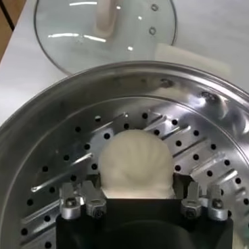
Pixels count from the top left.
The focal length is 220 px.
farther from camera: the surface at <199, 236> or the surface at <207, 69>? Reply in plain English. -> The surface at <207, 69> is farther.
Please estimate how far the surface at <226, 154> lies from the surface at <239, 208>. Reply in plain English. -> About 59 mm, straight-line.
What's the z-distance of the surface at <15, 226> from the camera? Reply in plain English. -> It's 221 mm away.
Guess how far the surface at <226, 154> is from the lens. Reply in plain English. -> That's 244 mm.
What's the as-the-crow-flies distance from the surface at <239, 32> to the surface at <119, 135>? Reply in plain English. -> My estimate is 394 mm.
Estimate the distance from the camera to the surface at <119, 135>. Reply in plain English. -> About 239 mm.
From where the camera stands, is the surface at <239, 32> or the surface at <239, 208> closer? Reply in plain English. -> the surface at <239, 208>
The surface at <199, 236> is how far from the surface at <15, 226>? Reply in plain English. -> I get 183 mm.
